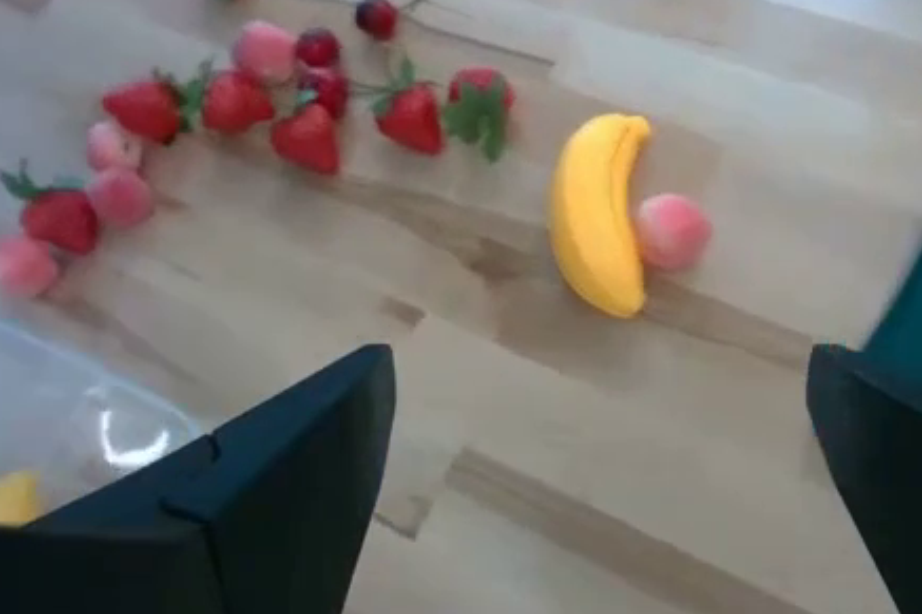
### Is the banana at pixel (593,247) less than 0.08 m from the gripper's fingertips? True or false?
False

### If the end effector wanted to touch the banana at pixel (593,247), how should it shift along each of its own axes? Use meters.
Right by 0.005 m; down by 0.041 m; forward by 0.171 m

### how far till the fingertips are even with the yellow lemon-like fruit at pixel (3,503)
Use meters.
0.119 m

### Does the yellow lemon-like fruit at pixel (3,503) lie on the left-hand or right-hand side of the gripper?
Left

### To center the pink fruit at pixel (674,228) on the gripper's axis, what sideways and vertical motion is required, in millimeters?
Right by 38 mm; down by 34 mm

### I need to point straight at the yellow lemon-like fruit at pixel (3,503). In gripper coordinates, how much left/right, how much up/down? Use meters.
Left by 0.227 m; down by 0.129 m

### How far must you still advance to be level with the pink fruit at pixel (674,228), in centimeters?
17.6 cm

